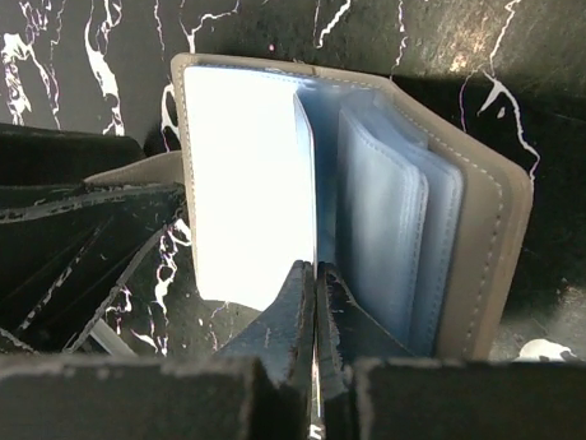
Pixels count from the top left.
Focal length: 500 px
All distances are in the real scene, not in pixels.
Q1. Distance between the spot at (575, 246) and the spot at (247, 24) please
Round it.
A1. Approximately 12 centimetres.

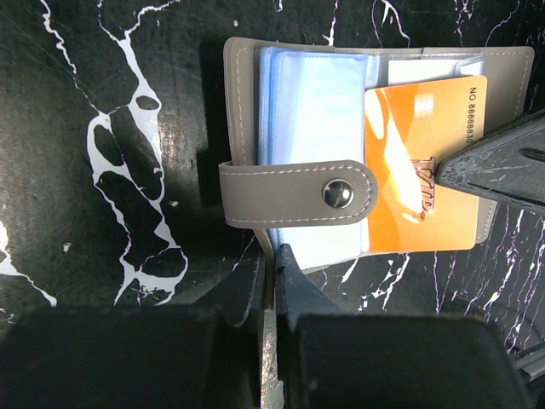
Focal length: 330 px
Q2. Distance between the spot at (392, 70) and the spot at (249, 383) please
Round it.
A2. Approximately 14 centimetres.

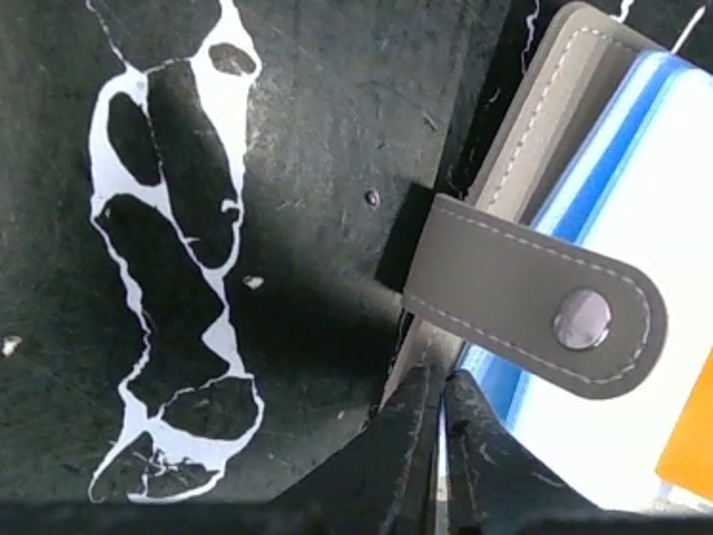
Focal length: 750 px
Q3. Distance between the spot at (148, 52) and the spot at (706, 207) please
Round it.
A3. Approximately 11 centimetres.

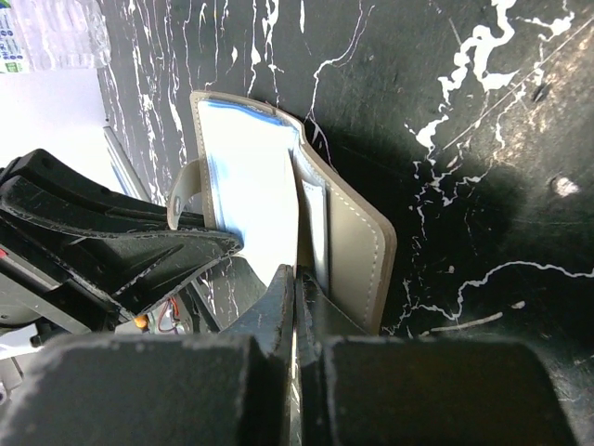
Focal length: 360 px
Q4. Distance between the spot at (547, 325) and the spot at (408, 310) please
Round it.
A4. Approximately 5 centimetres.

